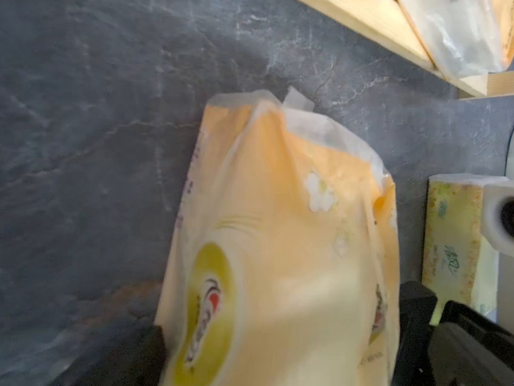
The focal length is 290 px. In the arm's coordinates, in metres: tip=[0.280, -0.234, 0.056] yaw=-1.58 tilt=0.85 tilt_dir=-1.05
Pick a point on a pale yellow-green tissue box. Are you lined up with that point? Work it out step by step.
Pale yellow-green tissue box: pixel (462, 260)
Spot straight below the gripper: (227, 297)
Error right in the image ~ 0.193 m
Error up in the image ~ -0.022 m (measured parallel to the ground, though from here the point appears above the landing spot)
Image right, in the arm's axes = (cos(yaw), sin(yaw)) = (cos(-1.58), sin(-1.58)) = (-0.009, -1.000)
Image up, in the arm's axes = (-sin(yaw), cos(yaw)) = (1.000, -0.009)
Move = error right * image right + error up * image up = 0.193 * (-0.009, -1.000) + (-0.022) * (1.000, -0.009) = (-0.024, -0.193) m
Target = tip + move = (0.280, -0.234) + (-0.024, -0.193) = (0.256, -0.427) m
Length of the move = sqrt((-0.024)**2 + (-0.193)**2) = 0.194 m
Lined up (within 0.02 m)? 0.194 >= 0.02, so no
